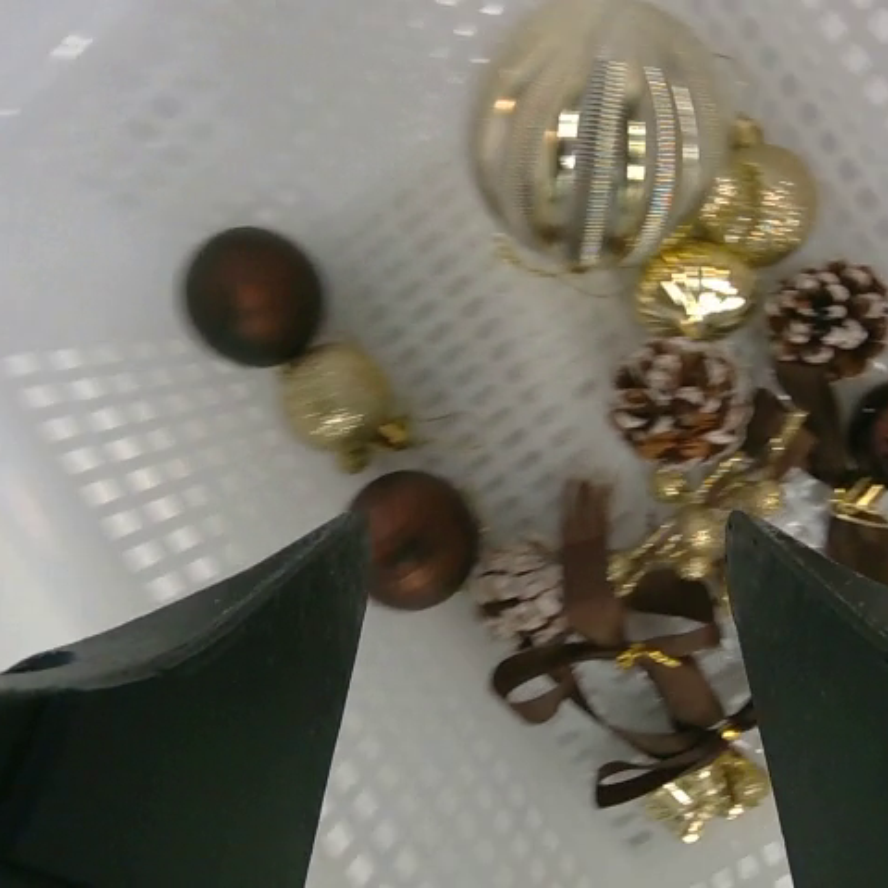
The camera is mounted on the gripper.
Q1. Ranking the objects by how close they appear to the image's bottom edge, closest first, does the brown bauble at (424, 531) rank above the frosted pinecone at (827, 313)?
A1. yes

Q2. Would telling the robot to swing its gripper leftward in the camera frame send it away from it or toward it, with respect to the frosted pinecone?
A2. away from it

Q3. After a horizontal flip of the picture, which one should I tell a viewer is the rightmost, the frosted pinecone or the brown bauble?
A3. the brown bauble

Q4. Which side of centre, right or left, is the only one the part of the basket at (132, 470) is present in?
A4. left

Q5. Which way, left or right, is the wrong direction to pan the camera to centre the basket at (132, 470)?
A5. right

